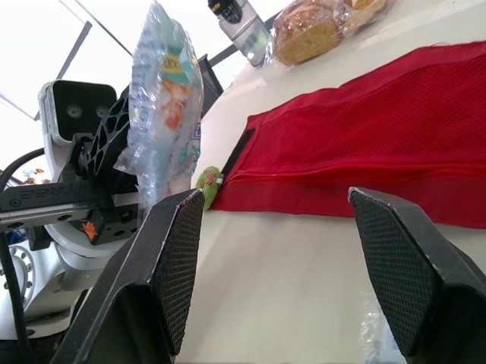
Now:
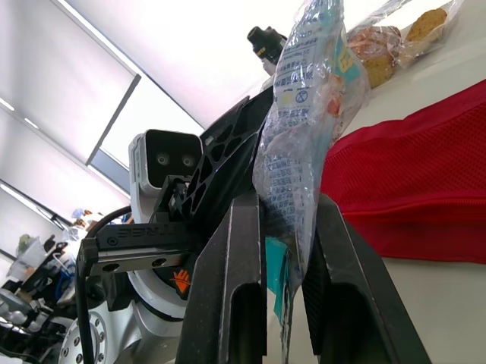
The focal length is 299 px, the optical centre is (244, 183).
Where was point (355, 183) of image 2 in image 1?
[289, 146]
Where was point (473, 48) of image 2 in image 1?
[408, 22]
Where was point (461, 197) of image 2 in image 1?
[367, 161]
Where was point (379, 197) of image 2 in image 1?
[306, 160]
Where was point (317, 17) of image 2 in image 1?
moved
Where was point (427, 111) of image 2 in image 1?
[358, 80]
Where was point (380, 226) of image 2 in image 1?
[304, 186]
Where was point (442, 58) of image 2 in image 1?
[382, 30]
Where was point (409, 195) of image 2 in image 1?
[330, 158]
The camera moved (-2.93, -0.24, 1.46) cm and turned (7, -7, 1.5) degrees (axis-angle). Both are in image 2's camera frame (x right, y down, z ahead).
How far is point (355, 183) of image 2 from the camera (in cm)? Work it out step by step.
In image 1: (289, 146)
Lens distortion: small
With the camera's turn undone = (289, 146) rotated by (-7, 7, -1.5) degrees = (326, 181)
Disparity in x = 326 − 355 = -29 px
Pixels from centre = 326 − 244 = 82 px
Depth = (focal length × move right − pixels from centre × move ahead) / disparity = (299 × (-2.93) − 82 × 1.46) / (-29) = (-876.07 − 119.72) / (-29) = -995.79 / (-29) = 34.3 cm
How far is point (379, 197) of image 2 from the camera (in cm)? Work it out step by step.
In image 1: (306, 160)
Lens distortion: small
With the camera's turn undone = (306, 160) rotated by (-7, 7, -1.5) degrees = (345, 194)
Disparity in x = 345 − 379 = -34 px
Pixels from centre = 345 − 244 = 101 px
Depth = (focal length × move right − pixels from centre × move ahead) / disparity = (299 × (-2.93) − 101 × 1.46) / (-34) = (-876.07 − 147.46) / (-34) = -1023.53 / (-34) = 30.1 cm
